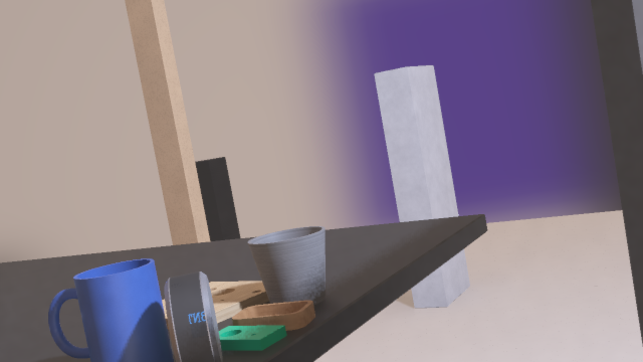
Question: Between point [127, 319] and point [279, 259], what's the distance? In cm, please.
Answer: approx. 19.5 centimetres

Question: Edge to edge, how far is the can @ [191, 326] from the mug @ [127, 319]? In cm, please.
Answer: approx. 1.2 centimetres

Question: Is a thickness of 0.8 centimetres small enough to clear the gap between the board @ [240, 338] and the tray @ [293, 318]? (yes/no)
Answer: no

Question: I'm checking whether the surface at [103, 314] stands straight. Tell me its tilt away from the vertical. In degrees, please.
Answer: approx. 0 deg

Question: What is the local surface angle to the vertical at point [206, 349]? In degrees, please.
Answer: approx. 18 deg

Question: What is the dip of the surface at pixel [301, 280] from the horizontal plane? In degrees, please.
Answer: approx. 80 deg

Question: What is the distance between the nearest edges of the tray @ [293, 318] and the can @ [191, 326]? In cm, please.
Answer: approx. 6.3 centimetres

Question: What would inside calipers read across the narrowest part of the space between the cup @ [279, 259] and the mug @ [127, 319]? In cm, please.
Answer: approx. 13.4 centimetres

